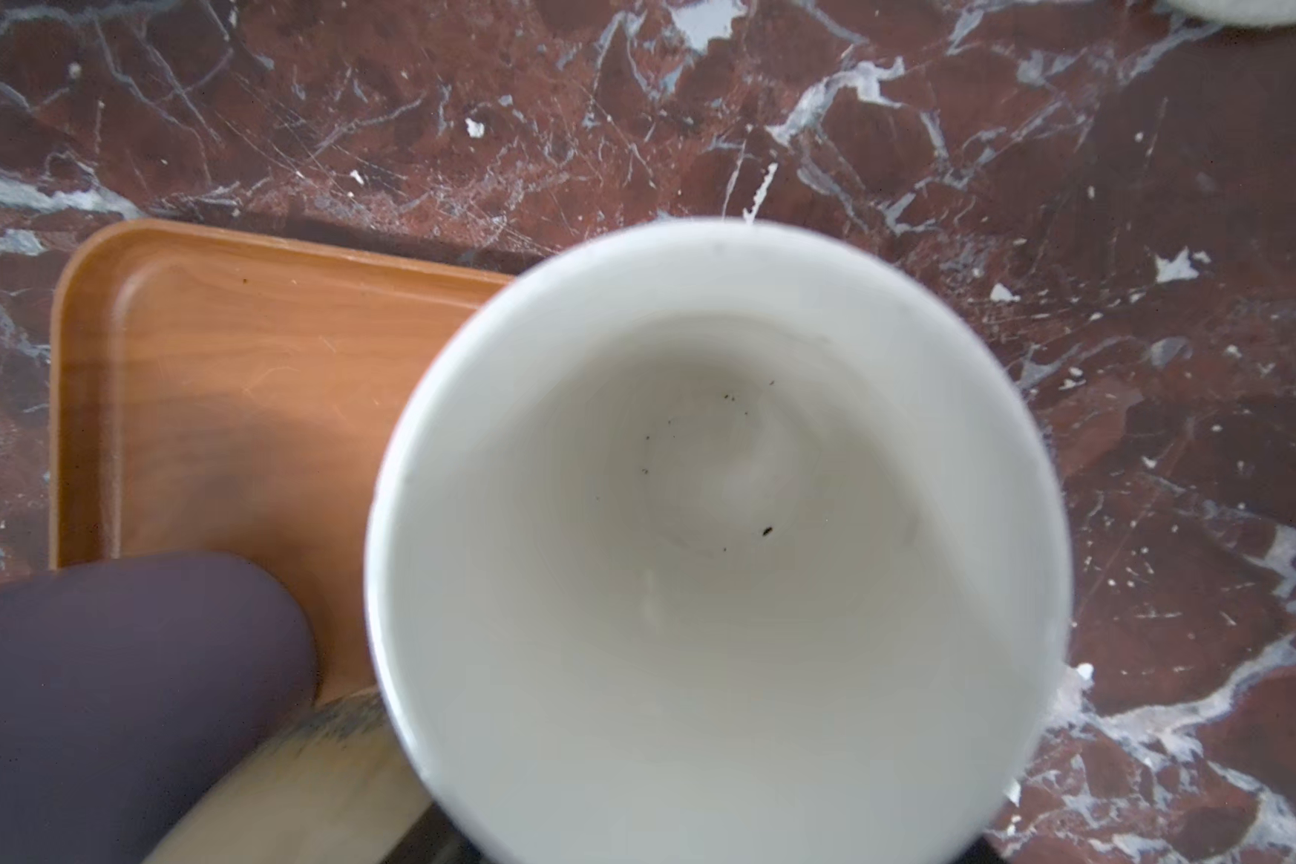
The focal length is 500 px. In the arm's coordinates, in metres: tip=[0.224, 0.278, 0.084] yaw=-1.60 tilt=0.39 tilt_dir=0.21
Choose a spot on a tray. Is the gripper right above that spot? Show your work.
Tray: at (240, 354)
Going straight down, the gripper lands at: (700, 587)
Error right in the image ~ -0.155 m
Error up in the image ~ 0.073 m
Image right, in the arm's axes = (cos(yaw), sin(yaw)) = (cos(-1.60), sin(-1.60)) = (-0.029, -1.000)
Image up, in the arm's axes = (-sin(yaw), cos(yaw)) = (1.000, -0.029)
Move = error right * image right + error up * image up = -0.155 * (-0.029, -1.000) + 0.073 * (1.000, -0.029) = (0.077, 0.153) m
New position = tip + move = (0.224, 0.278) + (0.077, 0.153) = (0.301, 0.431) m
Distance to move = sqrt(0.077**2 + 0.153**2) = 0.171 m
Lined up (within 0.02 m)? 0.171 >= 0.02, so no
